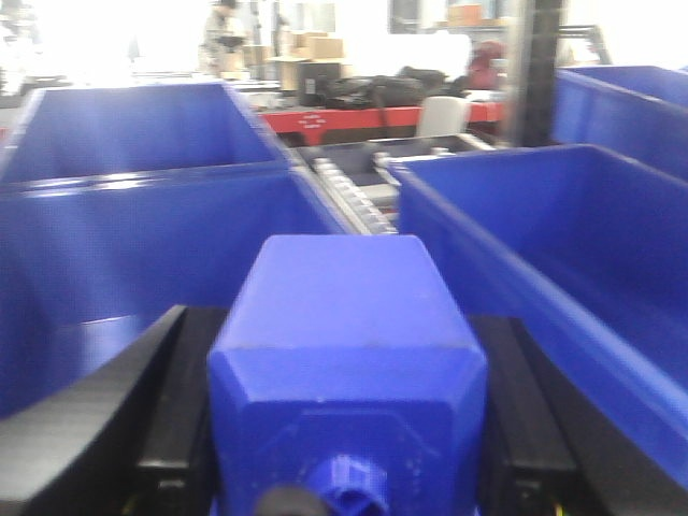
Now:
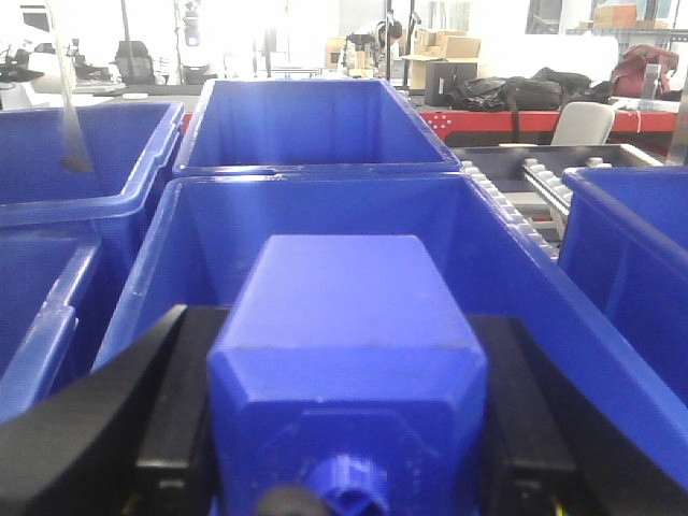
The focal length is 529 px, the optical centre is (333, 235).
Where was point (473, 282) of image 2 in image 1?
hidden
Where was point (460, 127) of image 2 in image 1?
[332, 125]
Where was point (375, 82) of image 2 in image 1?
[217, 85]
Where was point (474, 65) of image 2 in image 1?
[337, 65]
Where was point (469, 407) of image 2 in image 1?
on the gripper
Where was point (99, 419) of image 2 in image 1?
on the gripper
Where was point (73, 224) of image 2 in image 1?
out of view
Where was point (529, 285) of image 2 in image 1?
hidden
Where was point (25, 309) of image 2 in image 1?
out of view
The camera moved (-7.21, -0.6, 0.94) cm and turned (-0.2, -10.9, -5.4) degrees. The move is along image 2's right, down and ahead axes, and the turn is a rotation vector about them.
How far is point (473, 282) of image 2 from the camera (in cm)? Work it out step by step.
Same point in image 1: hidden, so can't triangulate
Depth ~ 58.7 cm
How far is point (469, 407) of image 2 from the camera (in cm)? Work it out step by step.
Same point in image 1: it moves with the camera, so can't triangulate
Depth ~ 7.8 cm
